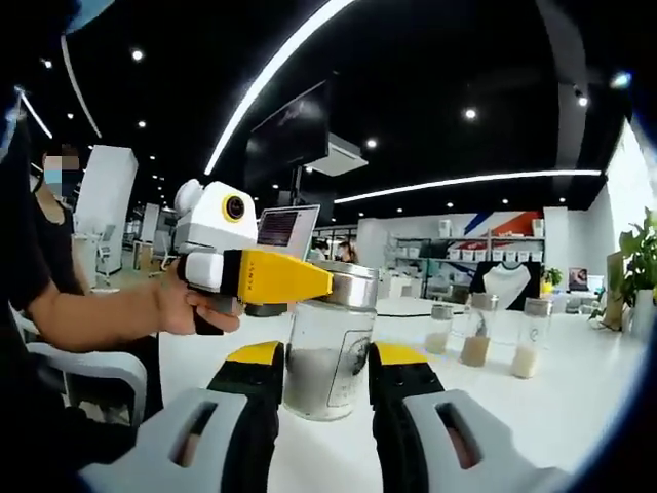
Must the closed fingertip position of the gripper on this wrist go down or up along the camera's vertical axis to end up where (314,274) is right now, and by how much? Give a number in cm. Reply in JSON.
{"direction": "up", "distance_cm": 4.4}

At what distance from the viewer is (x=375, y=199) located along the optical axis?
5386 mm

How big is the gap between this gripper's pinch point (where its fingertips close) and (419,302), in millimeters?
978

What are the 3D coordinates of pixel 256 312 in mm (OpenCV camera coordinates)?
(-163, 153, 467)

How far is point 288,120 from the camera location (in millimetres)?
792

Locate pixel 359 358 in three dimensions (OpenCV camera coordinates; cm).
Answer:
(1.7, 5.7, 9.8)

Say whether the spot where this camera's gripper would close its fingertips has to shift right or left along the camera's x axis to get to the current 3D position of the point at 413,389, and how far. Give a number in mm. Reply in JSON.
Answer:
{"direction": "right", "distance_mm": 22}

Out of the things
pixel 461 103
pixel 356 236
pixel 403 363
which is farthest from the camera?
pixel 356 236

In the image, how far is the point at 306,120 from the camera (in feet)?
2.345

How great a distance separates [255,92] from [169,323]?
2400 millimetres

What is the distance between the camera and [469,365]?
25.6 centimetres

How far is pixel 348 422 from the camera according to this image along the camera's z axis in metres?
0.151

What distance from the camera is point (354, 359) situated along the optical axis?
95mm

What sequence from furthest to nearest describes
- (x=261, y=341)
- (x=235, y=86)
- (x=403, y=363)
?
(x=235, y=86) → (x=261, y=341) → (x=403, y=363)

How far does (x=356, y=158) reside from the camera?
10.223ft

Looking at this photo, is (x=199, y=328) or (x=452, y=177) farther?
(x=452, y=177)

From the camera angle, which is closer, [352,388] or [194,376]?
[352,388]

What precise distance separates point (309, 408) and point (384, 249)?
5.825 metres

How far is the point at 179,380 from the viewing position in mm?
157

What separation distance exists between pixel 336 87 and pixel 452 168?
2681 mm

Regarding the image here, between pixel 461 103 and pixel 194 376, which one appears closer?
pixel 194 376

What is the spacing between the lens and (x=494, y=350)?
0.985ft

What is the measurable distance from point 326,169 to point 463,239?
3581 mm

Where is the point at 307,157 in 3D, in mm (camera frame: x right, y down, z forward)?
(-66, -308, 709)

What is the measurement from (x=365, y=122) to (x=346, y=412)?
11.264ft

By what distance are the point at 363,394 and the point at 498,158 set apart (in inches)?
164.63

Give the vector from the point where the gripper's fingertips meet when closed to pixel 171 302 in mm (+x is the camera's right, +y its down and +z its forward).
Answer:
(-152, -4, 29)
